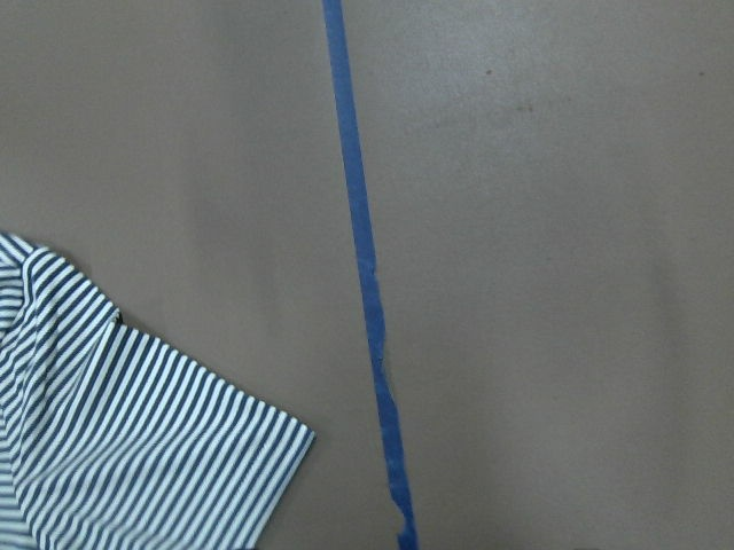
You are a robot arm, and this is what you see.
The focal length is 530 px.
**Question:** Tell me the distance between the camera and point <434, 50>.
1: 0.279m
2: 0.406m
**Answer:** 1: 0.279m

**Question:** Tell me the distance between the camera and point <631, 59>.
1: 0.156m
2: 0.440m
3: 0.737m
4: 0.262m
**Answer:** 4: 0.262m

**Question:** Tell me the distance between the camera and point <445, 453>.
1: 0.579m
2: 0.264m
**Answer:** 2: 0.264m

